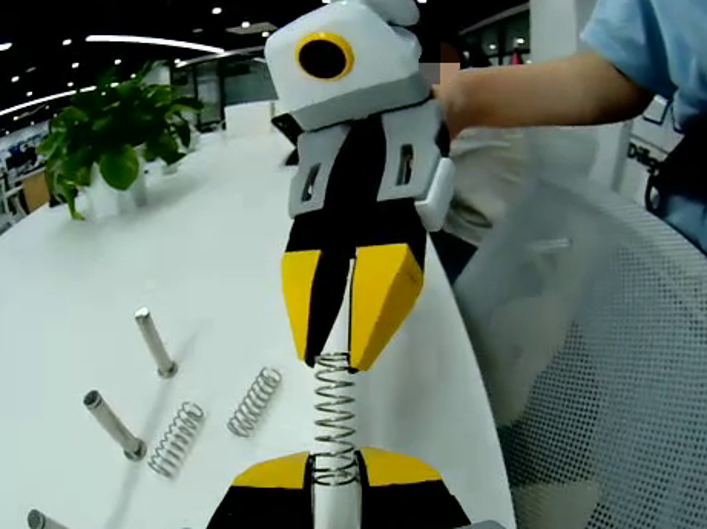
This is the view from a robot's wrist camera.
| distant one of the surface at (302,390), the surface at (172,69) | the surface at (172,69) |
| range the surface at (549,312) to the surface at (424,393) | 11.9 cm |
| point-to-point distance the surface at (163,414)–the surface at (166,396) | 1.7 cm |
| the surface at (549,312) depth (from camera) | 22.2 cm |
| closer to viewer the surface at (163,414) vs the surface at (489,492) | the surface at (489,492) |
